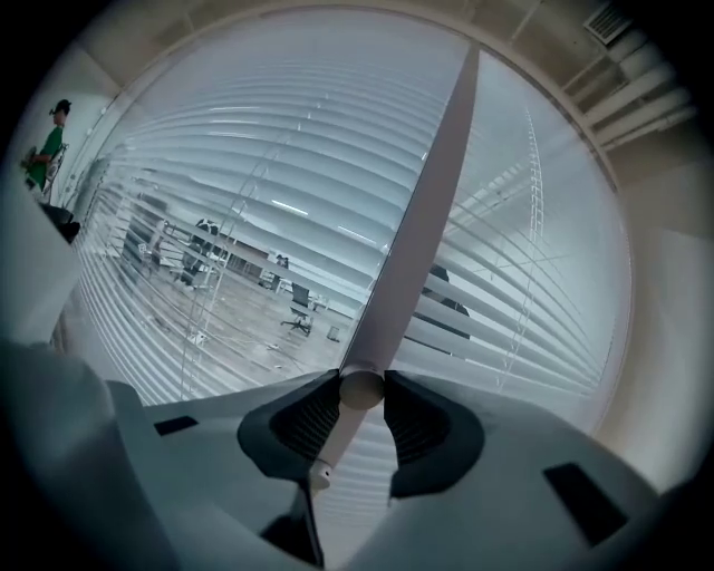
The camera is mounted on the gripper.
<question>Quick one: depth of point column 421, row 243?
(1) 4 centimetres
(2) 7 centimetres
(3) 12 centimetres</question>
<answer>3</answer>
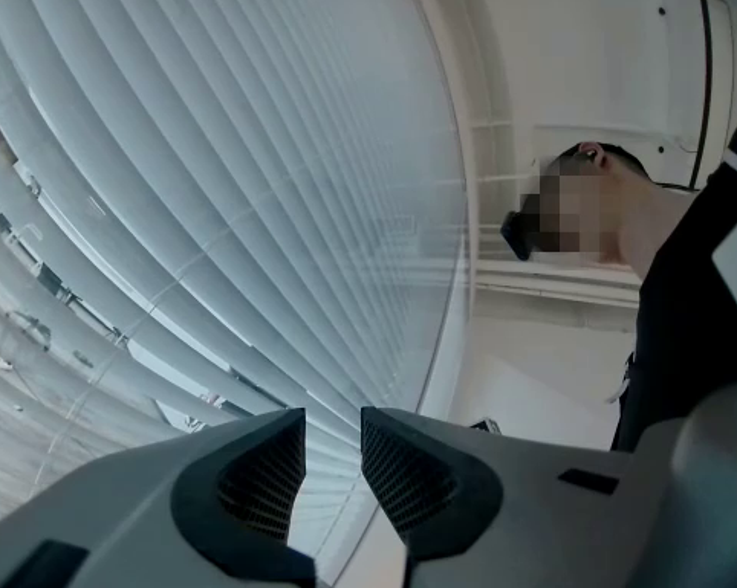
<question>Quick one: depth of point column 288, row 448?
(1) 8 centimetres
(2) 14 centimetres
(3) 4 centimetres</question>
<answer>1</answer>
